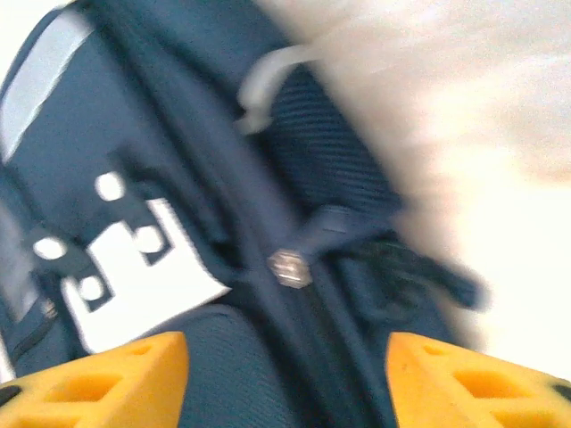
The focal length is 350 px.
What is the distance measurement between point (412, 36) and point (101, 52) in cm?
16.3

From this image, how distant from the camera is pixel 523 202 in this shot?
5.83 inches

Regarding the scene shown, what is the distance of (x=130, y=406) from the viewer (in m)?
0.061

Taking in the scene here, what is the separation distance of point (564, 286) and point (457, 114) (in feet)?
0.280

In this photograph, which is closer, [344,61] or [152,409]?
[152,409]

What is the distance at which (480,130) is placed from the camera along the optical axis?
15.4cm

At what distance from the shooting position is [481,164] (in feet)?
0.509

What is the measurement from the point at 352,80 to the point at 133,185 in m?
0.130

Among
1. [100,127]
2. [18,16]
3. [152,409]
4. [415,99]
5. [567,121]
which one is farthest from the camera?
[18,16]

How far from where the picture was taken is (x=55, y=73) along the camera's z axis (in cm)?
21.1

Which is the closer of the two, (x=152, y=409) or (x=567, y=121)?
(x=152, y=409)

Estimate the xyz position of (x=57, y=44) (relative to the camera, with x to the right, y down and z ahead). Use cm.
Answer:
(-13.5, -10.3, 20.5)

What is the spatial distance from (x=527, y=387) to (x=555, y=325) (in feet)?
0.355

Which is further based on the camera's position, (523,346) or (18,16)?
(18,16)

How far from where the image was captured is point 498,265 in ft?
0.510

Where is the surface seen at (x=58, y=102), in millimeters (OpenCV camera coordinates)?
(-140, -71, 214)

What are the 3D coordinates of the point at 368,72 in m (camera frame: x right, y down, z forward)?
(0.042, -0.074, 0.179)

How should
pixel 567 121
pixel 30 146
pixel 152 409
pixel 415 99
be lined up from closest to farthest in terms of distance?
pixel 152 409 → pixel 567 121 → pixel 415 99 → pixel 30 146

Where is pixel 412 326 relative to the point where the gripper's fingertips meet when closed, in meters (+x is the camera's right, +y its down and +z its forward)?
(0.052, 0.010, 0.051)

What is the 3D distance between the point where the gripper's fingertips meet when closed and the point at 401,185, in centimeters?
11.3

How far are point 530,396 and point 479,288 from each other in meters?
0.105

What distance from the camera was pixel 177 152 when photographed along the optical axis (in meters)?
0.176

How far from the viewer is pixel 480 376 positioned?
0.235ft

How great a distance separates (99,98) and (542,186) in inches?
8.84

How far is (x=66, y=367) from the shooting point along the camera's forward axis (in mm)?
71

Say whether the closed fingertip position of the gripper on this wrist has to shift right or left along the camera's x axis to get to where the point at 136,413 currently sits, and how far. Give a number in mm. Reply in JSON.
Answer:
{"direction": "left", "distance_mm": 28}

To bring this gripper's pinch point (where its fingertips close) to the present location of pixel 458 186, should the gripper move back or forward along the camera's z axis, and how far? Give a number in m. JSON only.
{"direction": "forward", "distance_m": 0.068}
